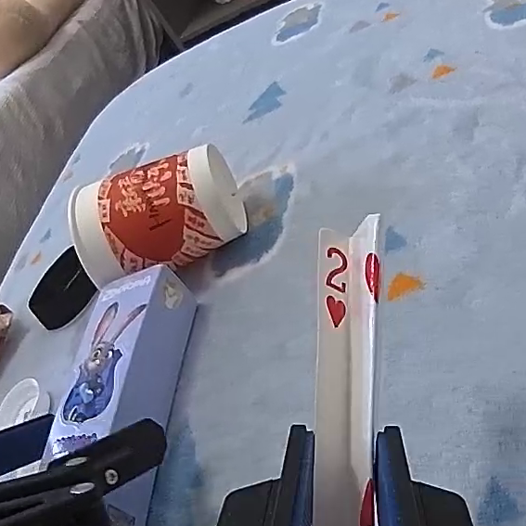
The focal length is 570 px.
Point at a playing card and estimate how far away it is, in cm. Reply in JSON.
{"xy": [345, 259], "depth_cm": 13.4}
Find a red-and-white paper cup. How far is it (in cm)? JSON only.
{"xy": [170, 209], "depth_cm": 27.2}
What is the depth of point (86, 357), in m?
0.246
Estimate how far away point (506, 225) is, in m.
0.231
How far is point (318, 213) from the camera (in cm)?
29.2
